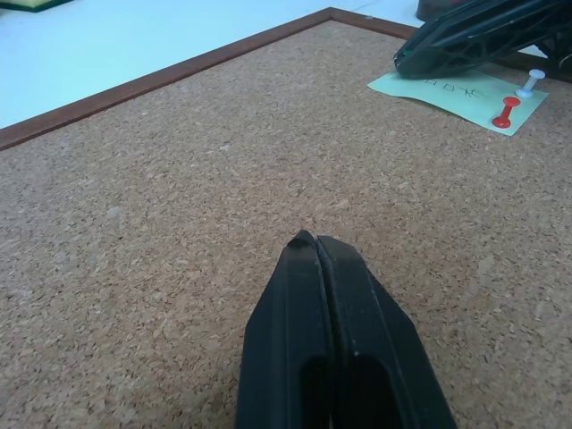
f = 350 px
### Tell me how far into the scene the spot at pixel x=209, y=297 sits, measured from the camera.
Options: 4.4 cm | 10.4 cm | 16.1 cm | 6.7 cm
10.4 cm

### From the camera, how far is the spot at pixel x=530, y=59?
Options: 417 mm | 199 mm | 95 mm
199 mm

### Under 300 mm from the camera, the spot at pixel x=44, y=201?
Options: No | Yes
Yes

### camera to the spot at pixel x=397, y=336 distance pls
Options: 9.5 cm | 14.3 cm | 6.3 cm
6.3 cm

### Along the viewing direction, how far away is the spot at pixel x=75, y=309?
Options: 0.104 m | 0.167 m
0.104 m

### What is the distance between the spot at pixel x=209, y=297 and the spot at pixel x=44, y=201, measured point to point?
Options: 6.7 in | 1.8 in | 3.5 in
3.5 in

